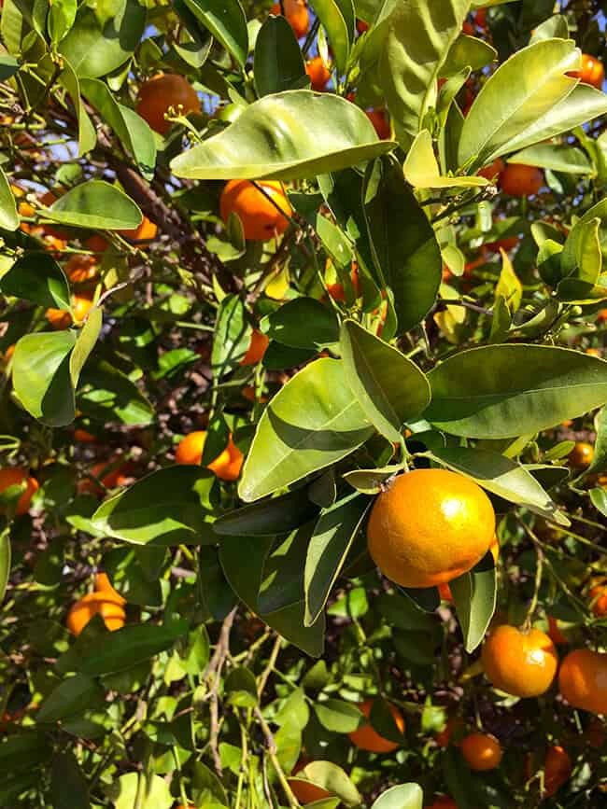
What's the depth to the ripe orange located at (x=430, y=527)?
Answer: That's 52.1cm.
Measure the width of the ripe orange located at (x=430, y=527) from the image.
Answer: It measures about 6.3cm.
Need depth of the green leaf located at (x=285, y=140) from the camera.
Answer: 48.6cm from the camera.
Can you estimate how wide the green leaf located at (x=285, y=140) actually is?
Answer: That'd be about 3.8cm.
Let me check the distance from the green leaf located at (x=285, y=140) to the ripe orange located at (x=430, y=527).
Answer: Somewhere around 19.2cm.
